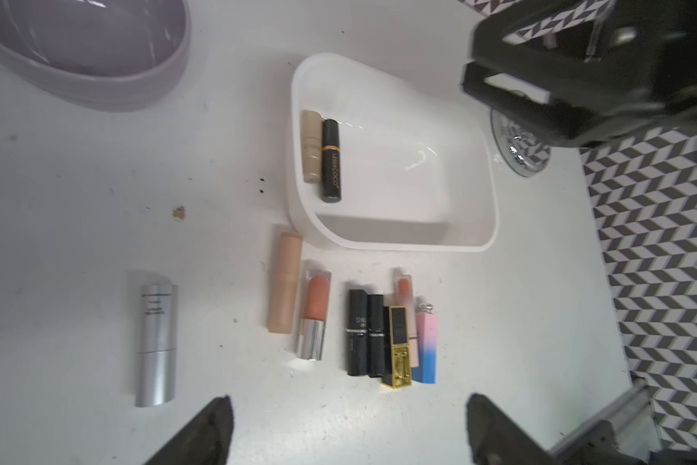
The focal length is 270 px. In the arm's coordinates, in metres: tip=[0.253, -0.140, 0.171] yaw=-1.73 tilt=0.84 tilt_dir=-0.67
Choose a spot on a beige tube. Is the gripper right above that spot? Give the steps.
Beige tube: at (289, 248)
Where the gripper would land: (247, 354)
Offset right in the image ≈ 0.029 m
Offset up in the image ≈ 0.087 m
Image right, in the arm's axes = (cos(yaw), sin(yaw)) = (cos(-1.73), sin(-1.73)) = (-0.159, -0.987)
Image up, in the arm's axes = (-sin(yaw), cos(yaw)) = (0.987, -0.159)
Move = offset right × image right + offset up × image up = 0.029 × (-0.159, -0.987) + 0.087 × (0.987, -0.159) = (0.081, -0.042) m
Goal = tip + move = (0.253, -0.140) + (0.081, -0.042) = (0.334, -0.182) m
Distance to move = √(0.081² + (-0.042)²) = 0.091 m
Lined up (within 0.02 m)? 0.091 ≥ 0.02, so no
